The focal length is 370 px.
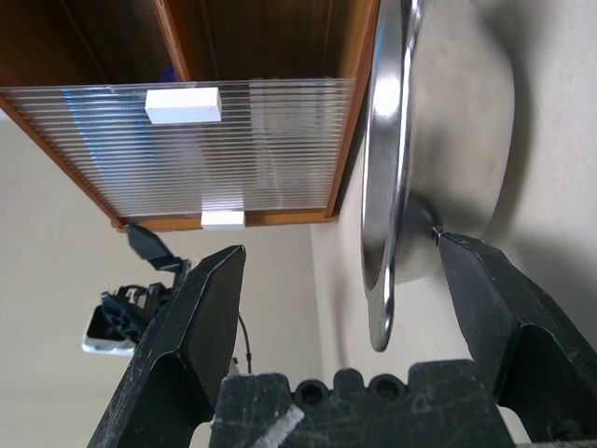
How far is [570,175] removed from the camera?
4.27 inches

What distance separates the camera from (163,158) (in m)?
0.39

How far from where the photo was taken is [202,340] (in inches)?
2.90

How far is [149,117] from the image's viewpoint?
1.092ft

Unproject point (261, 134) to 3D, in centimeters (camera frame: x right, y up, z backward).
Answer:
(-3.0, 8.9, -36.2)

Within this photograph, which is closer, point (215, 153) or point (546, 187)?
point (546, 187)

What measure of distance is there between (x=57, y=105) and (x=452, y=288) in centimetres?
34.8

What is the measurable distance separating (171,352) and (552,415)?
6.9 cm

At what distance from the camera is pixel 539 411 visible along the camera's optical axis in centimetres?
6.7

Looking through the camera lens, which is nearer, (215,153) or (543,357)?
(543,357)

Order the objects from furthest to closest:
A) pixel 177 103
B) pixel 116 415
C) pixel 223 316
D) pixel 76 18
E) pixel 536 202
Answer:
pixel 76 18 → pixel 177 103 → pixel 536 202 → pixel 223 316 → pixel 116 415

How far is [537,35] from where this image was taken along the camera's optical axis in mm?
120

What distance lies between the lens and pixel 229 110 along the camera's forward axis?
0.33m

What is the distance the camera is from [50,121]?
12.92 inches

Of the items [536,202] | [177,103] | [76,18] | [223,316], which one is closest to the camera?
[223,316]

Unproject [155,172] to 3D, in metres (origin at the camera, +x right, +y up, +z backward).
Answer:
(-0.151, 0.059, -0.403)

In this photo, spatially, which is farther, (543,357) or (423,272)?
(423,272)

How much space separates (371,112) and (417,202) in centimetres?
9.6

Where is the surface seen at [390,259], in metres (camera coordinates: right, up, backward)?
(0.029, -0.010, -0.107)

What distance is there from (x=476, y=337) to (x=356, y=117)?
0.977ft

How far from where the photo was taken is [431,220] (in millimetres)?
110

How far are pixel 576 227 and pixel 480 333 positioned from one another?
0.05 m
